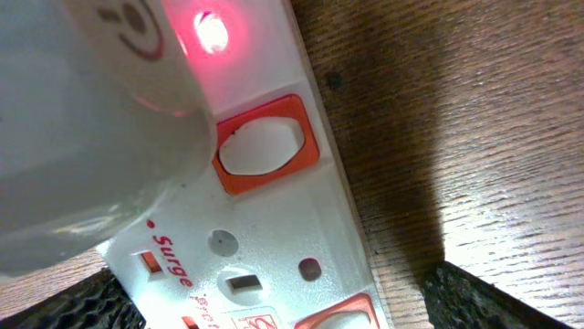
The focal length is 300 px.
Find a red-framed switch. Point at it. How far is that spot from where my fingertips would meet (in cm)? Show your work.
Where the fingertips would meet: pixel (288, 272), depth ~ 9.5 cm
Red-framed switch: pixel (265, 145), depth ~ 6.0 cm
Forward = object depth - fingertip depth = 6.0 - 9.5 = -3.5 cm
Right of the fingertips ~ -0.5 cm
Down from the fingertips ~ -3.8 cm
Straight-line distance = sqrt(forward**2 + right**2 + down**2) = sqrt((-3.5)**2 + (-0.5)**2 + (-3.8)**2) = 5.2 cm
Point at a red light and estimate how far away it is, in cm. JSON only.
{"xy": [210, 26], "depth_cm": 5.4}
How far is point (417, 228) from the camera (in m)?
0.090
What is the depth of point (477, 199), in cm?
8.5
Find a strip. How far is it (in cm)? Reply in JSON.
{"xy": [273, 306], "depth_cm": 7.5}
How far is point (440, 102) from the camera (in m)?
0.076
